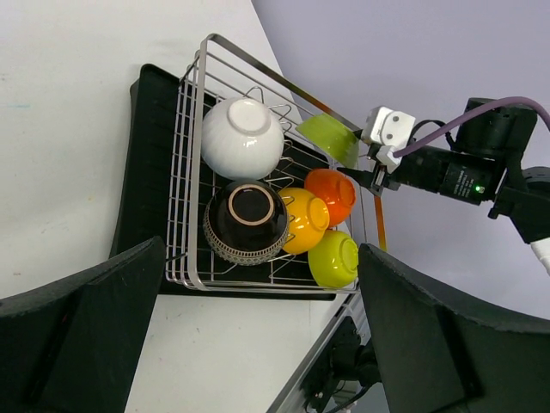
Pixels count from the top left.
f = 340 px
Compute the depth of the spot at pixel (540, 246) in camera coordinates. Use cm. Round it. Digits only.
37
What is the distance between the camera and the spot at pixel (482, 385) (cm)? Round it. Digits only.
6
What's the camera's distance to the spot at pixel (473, 209) (cm)? Round it. Digits only.
68
Quick one: depth of the spot at pixel (351, 329) (cm)? Round it. Digits only.
72
Is the spot at pixel (166, 281) or is the spot at pixel (314, 334) the farther one from the camera?
spot at pixel (314, 334)
